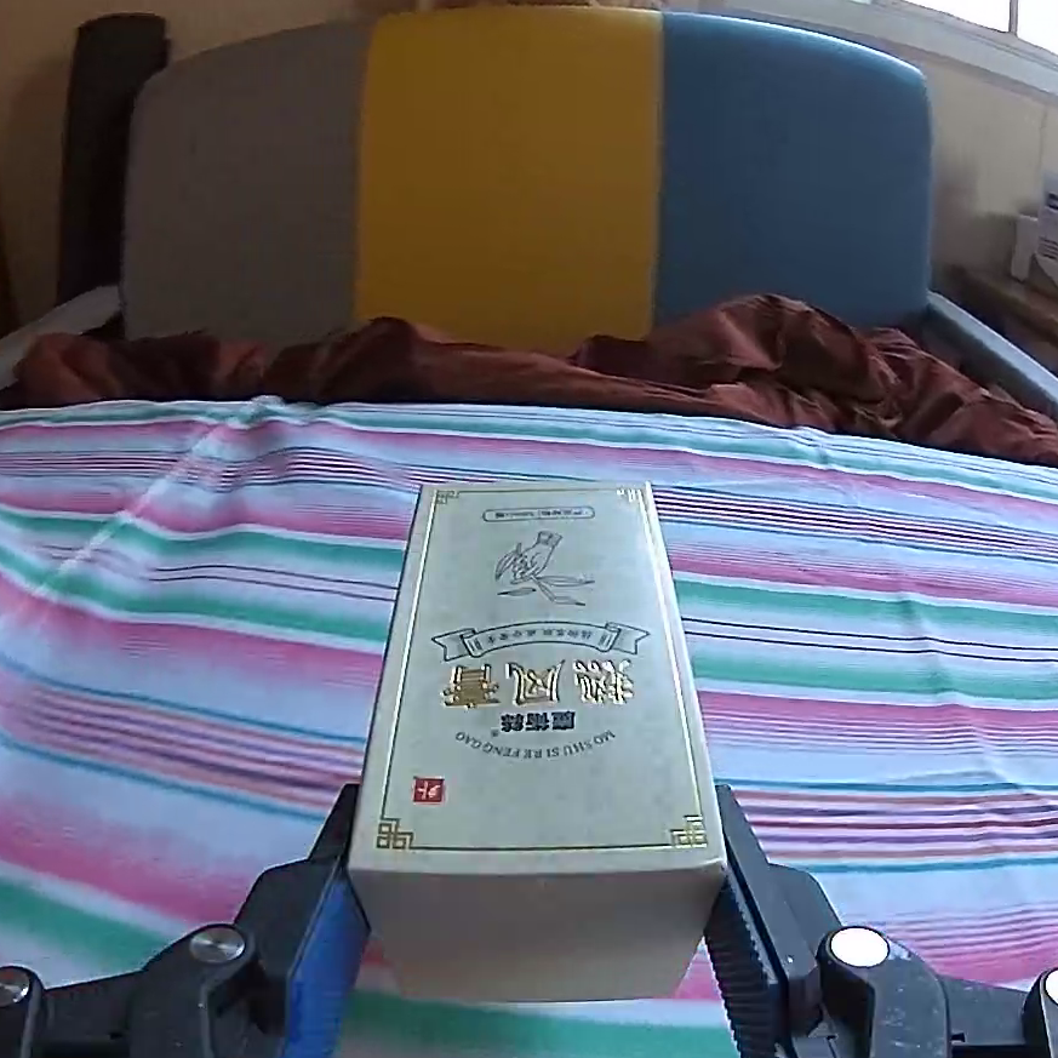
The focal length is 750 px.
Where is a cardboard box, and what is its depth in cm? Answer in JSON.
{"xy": [533, 848], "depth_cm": 9.3}
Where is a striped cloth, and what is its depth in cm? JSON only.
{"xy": [1038, 718], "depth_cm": 22.8}
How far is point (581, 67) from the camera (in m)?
0.74
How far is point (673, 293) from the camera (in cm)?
84.3
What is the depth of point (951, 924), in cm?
16.2
